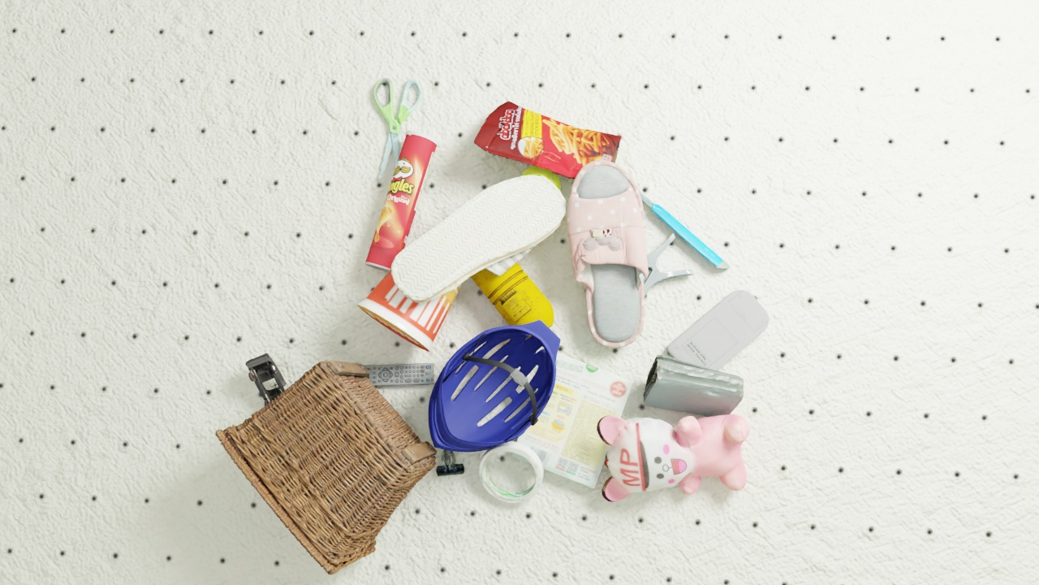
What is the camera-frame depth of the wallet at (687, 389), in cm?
107.1
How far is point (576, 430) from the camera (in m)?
1.095
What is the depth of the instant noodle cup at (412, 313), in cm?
109.9
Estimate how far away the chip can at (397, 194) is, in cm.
114.5
